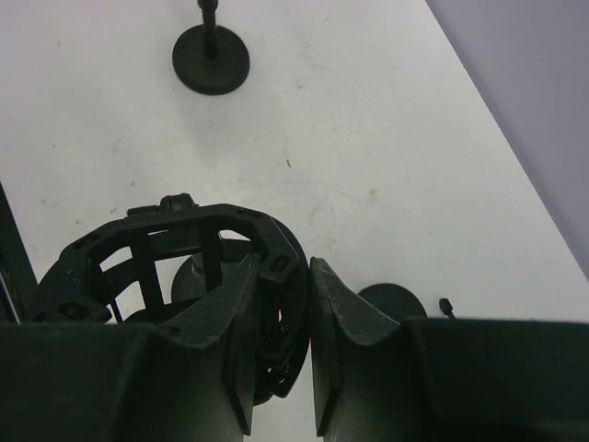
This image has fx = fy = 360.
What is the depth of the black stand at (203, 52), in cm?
53.2
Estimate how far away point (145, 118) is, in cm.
49.3
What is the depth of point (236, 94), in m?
0.524
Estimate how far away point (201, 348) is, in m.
0.053
